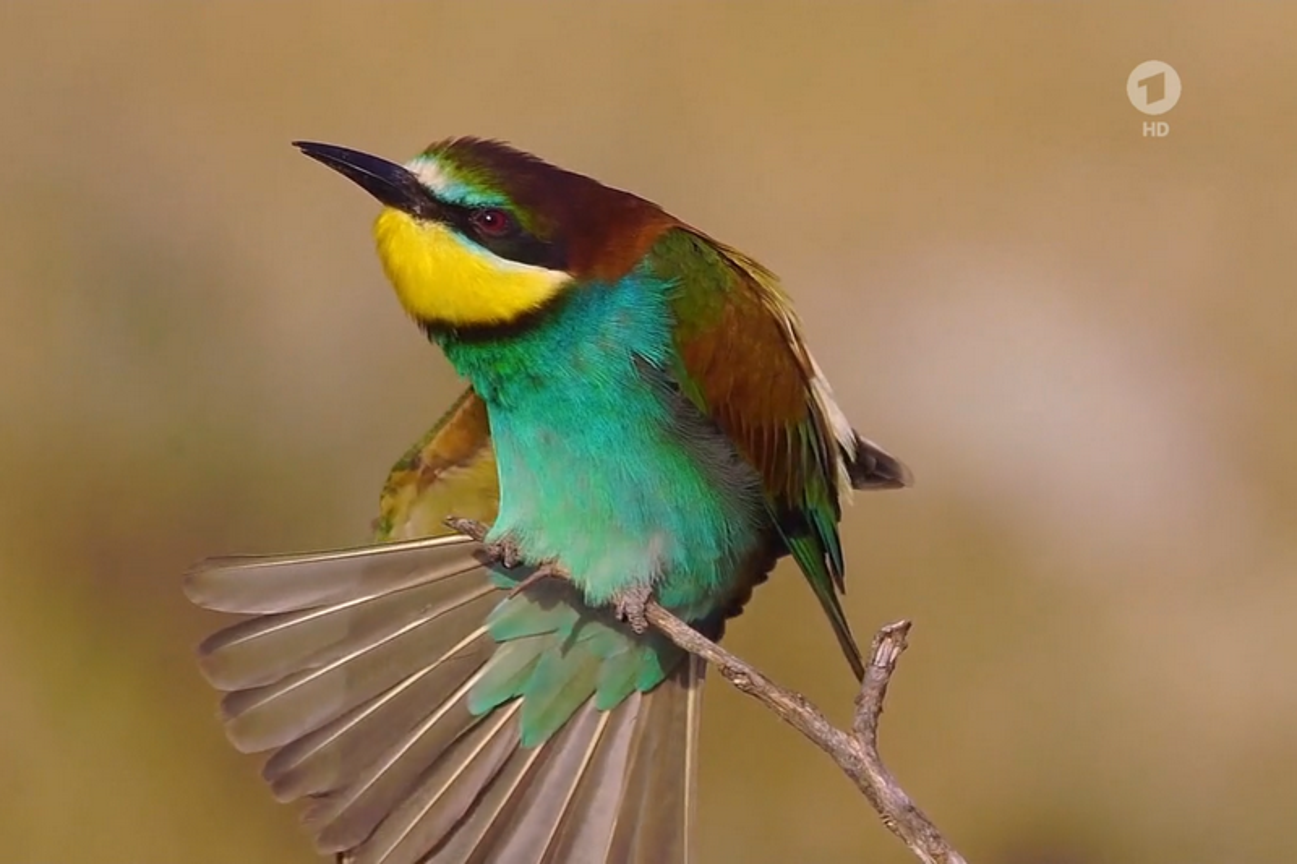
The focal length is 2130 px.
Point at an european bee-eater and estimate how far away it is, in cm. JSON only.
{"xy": [571, 479], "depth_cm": 41.6}
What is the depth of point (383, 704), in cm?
43.4
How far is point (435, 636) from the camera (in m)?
0.44
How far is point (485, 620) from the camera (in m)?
0.44
